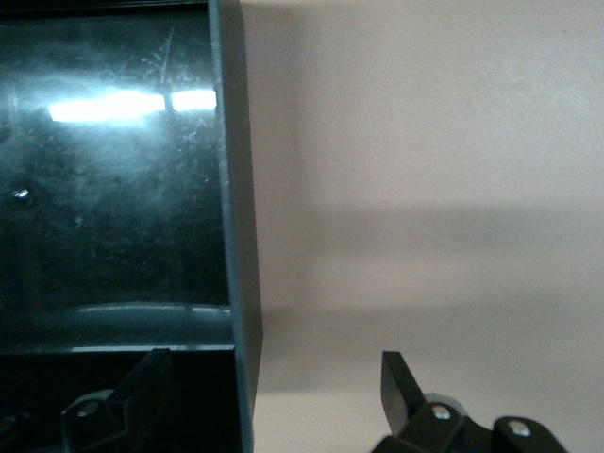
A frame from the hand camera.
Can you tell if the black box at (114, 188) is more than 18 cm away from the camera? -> yes
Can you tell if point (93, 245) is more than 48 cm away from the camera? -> no
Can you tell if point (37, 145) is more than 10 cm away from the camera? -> yes
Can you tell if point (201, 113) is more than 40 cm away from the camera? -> no
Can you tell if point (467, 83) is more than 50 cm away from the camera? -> no
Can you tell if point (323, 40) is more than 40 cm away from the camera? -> no
